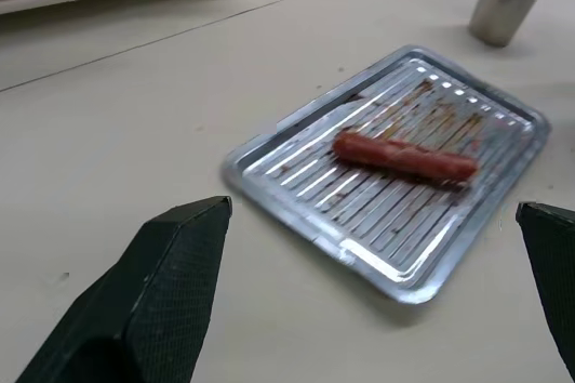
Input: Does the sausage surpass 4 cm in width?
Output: No.
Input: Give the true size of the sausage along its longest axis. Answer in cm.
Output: close to 9.3 cm
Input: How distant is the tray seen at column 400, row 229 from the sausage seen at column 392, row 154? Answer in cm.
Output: roughly 5.4 cm
